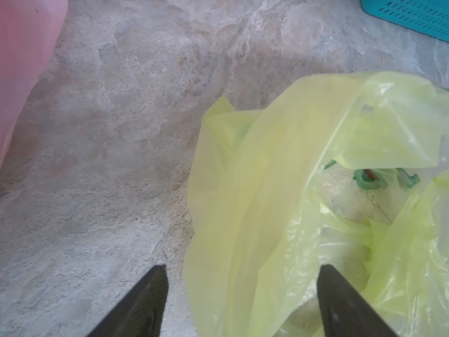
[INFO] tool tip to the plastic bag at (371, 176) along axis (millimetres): 166
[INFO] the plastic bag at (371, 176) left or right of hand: right
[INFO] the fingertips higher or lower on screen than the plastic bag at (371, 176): lower
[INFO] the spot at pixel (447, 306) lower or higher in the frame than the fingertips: lower
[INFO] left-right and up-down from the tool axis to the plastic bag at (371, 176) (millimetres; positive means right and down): 151, 74
